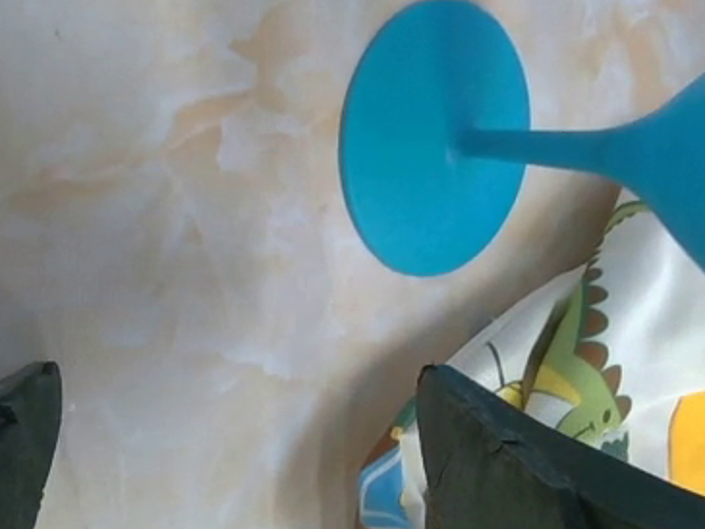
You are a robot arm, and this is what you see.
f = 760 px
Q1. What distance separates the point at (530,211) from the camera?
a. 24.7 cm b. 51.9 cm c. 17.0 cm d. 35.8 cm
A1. a

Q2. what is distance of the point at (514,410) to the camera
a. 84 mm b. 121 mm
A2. b

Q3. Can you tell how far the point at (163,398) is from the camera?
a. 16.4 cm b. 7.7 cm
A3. a

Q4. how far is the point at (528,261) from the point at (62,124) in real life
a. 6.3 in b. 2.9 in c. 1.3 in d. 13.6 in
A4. a

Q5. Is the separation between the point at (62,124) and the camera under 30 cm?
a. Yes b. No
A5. a

